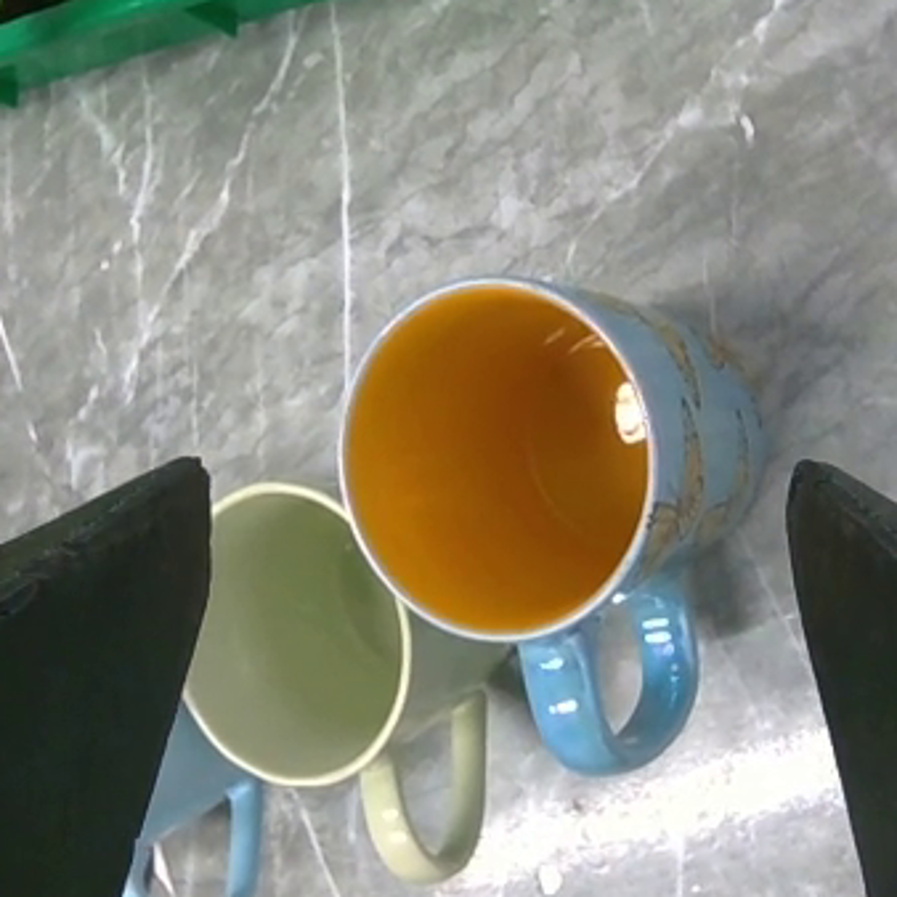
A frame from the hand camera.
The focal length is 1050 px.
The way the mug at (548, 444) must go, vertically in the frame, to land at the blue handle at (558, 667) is down.
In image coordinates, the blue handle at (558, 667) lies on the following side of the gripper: right.
